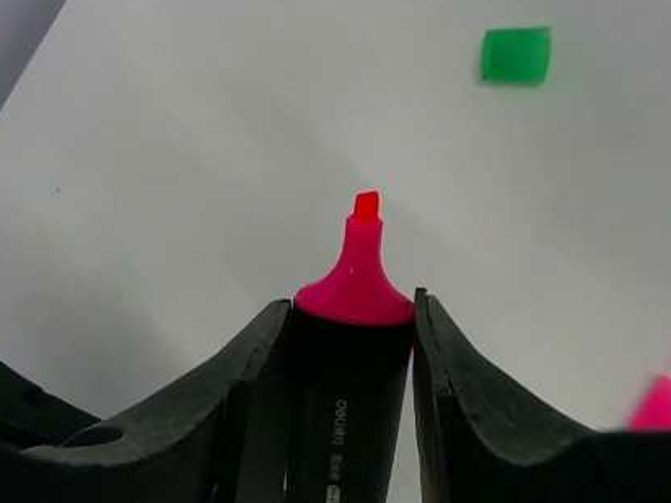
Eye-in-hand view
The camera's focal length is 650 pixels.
Is the spot at pixel (x=124, y=5) at a shallower depth than the spot at pixel (x=378, y=103)?

No

distance from camera to the spot at pixel (x=109, y=4), in mm? Leave out the unit.

456

depth from camera for the spot at pixel (x=323, y=437)
Report lengths in mm. Leave out the unit.

149

